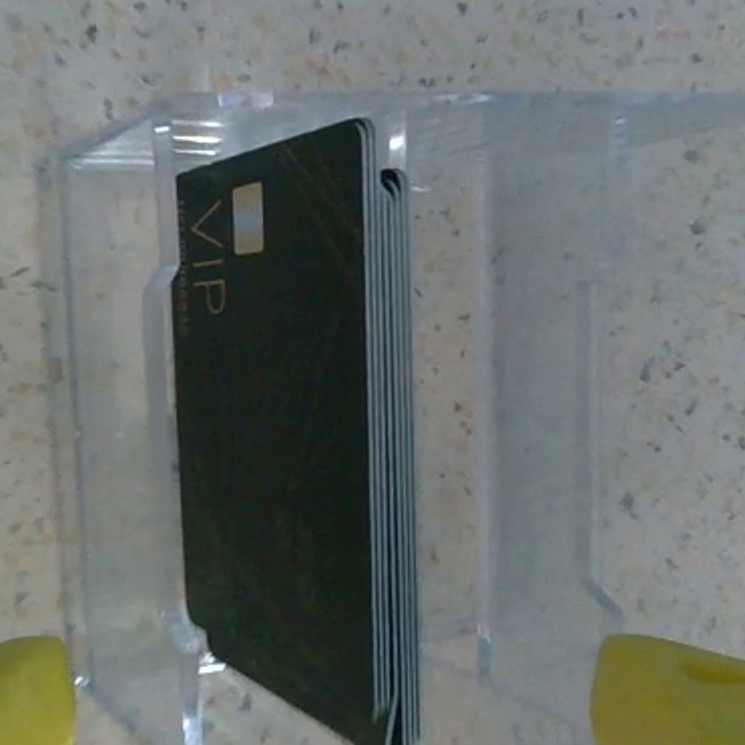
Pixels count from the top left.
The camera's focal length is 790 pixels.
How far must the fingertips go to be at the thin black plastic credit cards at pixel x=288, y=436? about 4.0 cm
